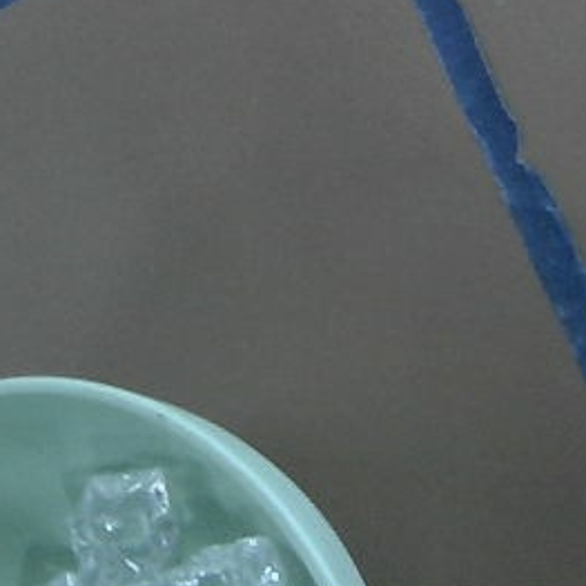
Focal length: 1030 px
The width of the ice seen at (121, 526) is 2.3 centimeters.
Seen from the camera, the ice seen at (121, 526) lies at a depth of 23.2 centimeters.
